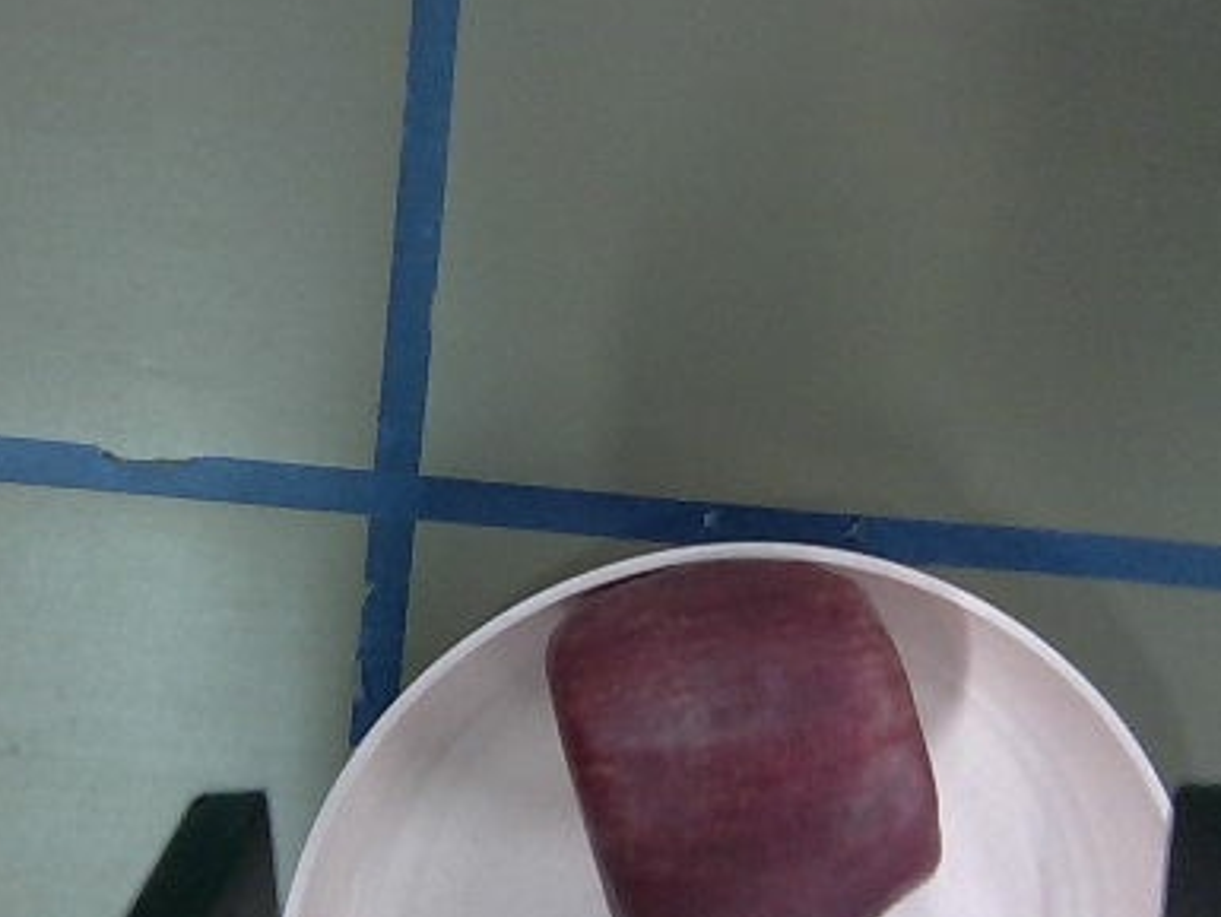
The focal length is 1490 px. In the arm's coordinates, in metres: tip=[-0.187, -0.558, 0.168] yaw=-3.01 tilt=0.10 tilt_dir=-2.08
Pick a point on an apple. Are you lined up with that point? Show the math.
Apple: pixel (734, 702)
Where the gripper would land: (648, 611)
Offset right in the picture ≈ 0.013 m
Offset up in the picture ≈ -0.013 m
Picture right, in the arm's axes = (cos(yaw), sin(yaw)) = (cos(-3.01), sin(-3.01)) = (-0.991, -0.131)
Picture up, in the arm's axes = (-sin(yaw), cos(yaw)) = (0.131, -0.991)
Move = offset right * picture right + offset up * picture up = 0.013 * (-0.991, -0.131) + (-0.013) * (0.131, -0.991) = (-0.015, 0.011) m
Target = tip + move = (-0.187, -0.558) + (-0.015, 0.011) = (-0.202, -0.547) m
Distance to move = sqrt((-0.015)^2 + 0.011^2) = 0.019 m
Lined up (within 0.02 m)? 0.019 < 0.02, so yes
